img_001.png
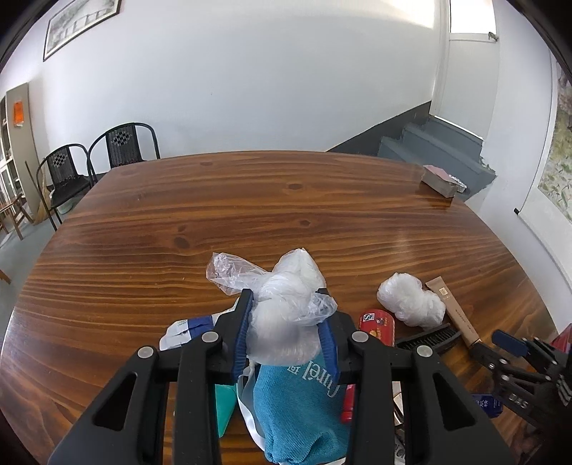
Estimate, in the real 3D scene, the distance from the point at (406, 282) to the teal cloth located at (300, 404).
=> 5.7 inches.
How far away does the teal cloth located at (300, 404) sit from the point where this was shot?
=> 4.0 inches.
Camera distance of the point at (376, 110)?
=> 58.1 inches.
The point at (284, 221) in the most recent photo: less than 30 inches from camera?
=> Yes.
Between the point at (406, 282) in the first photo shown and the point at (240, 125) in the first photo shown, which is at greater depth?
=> The point at (240, 125) in the first photo shown.
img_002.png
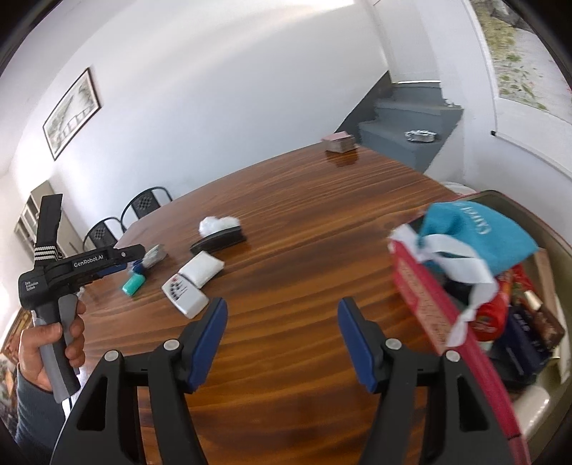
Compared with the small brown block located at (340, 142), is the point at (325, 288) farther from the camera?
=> No.
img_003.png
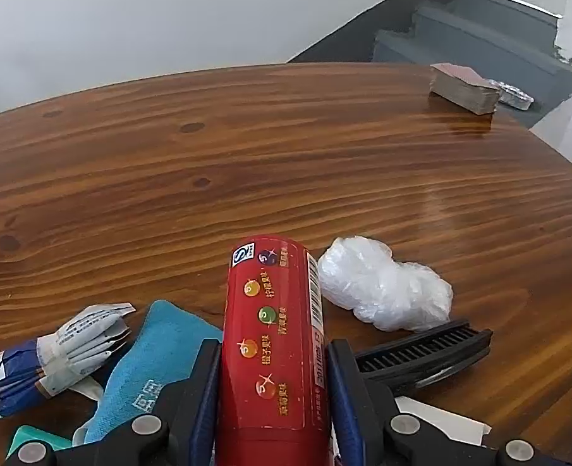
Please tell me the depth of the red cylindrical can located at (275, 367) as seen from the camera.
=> 3.9 inches.
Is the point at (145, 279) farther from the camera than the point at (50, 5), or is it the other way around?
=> The point at (50, 5).
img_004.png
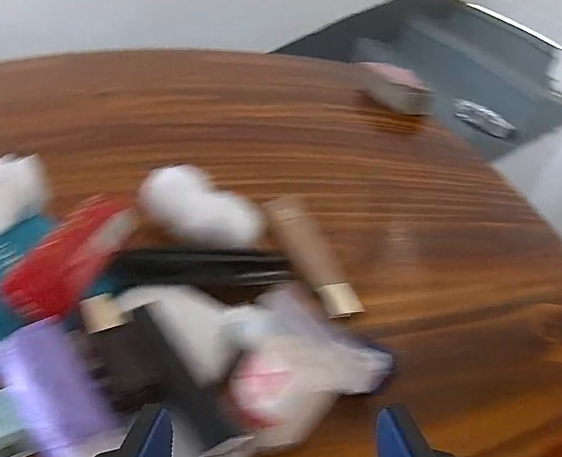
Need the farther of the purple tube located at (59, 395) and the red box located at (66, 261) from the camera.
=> The red box.
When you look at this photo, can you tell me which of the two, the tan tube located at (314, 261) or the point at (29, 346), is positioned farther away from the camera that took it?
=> The tan tube located at (314, 261).
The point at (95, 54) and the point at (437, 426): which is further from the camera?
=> The point at (95, 54).
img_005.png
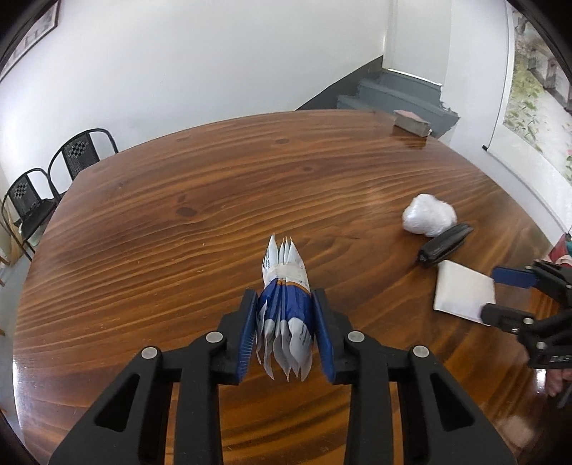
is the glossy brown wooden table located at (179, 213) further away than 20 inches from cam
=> No.
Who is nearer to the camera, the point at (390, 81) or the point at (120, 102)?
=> The point at (120, 102).
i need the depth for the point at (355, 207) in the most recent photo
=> 9.6 inches.
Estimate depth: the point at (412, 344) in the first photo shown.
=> 6.0 inches.
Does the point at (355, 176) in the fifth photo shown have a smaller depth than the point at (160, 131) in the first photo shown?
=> Yes.
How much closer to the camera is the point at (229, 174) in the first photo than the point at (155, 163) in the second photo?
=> 53.5 inches.
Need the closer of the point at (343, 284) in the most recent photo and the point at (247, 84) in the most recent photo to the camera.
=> The point at (343, 284) in the most recent photo.
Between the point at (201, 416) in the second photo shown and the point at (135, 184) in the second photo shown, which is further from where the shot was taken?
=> The point at (135, 184) in the second photo shown.
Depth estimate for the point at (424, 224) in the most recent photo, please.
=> 7.5 inches.
